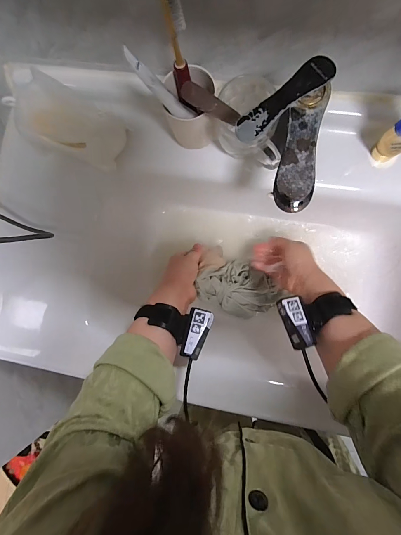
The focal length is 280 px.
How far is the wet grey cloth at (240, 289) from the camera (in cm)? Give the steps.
Endpoints: (199, 271), (271, 307)
True span ≈ 14.8 cm
Span in the image = sqrt((271 - 199)^2 + (307 - 271)^2) = 80 px
Distance = focal length * true span / span in the image = 280 * 14.8 / 80 = 51.8 cm
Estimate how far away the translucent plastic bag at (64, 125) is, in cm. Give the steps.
Endpoints: (16, 90), (120, 152)
True span ≈ 18.0 cm
Span in the image = sqrt((120 - 16)^2 + (152 - 90)^2) = 121 px
Distance = focal length * true span / span in the image = 280 * 18.0 / 121 = 41.7 cm
